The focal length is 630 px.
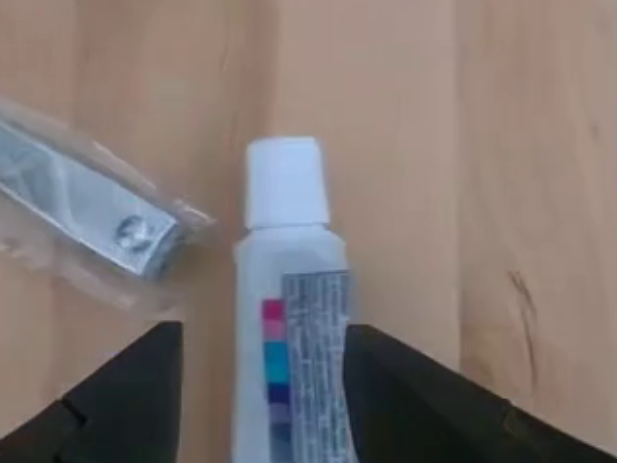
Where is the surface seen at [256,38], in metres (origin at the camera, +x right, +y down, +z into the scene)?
(-0.013, -0.045, 0.149)

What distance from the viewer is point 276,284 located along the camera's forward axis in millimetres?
120

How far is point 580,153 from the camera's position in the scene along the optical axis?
0.145 metres

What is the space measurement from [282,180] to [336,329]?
30mm

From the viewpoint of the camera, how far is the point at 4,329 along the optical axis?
0.455ft

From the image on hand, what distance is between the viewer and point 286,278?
12.0 cm

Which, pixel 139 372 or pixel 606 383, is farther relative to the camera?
pixel 606 383

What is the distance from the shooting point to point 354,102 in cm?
14.7

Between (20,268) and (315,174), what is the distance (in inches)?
2.86

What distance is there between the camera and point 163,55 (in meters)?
0.149

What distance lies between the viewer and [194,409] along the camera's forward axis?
0.136 m

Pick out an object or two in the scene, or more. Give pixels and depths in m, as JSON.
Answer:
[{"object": "white-capped tube", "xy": [291, 379], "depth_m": 0.120}, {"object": "metal nail clipper", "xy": [45, 194], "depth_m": 0.131}]

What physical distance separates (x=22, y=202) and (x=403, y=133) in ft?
0.280

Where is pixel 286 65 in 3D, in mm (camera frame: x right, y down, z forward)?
(-6, -38, 148)

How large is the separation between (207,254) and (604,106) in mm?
91

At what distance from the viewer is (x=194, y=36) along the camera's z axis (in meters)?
0.150

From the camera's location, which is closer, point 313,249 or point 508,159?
point 313,249

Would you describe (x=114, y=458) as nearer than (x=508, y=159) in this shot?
Yes
